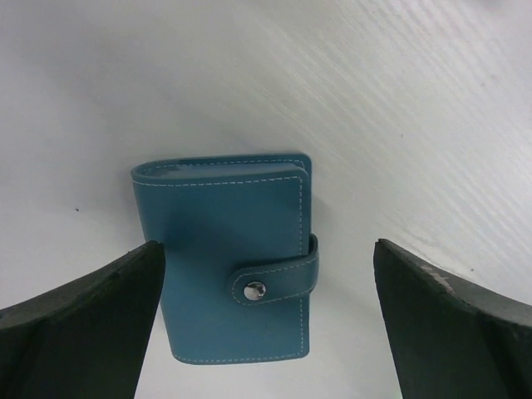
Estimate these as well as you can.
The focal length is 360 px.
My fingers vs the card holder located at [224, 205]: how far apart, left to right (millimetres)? Left: 17 mm.
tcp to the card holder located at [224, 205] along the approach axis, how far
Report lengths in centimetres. 1 cm.
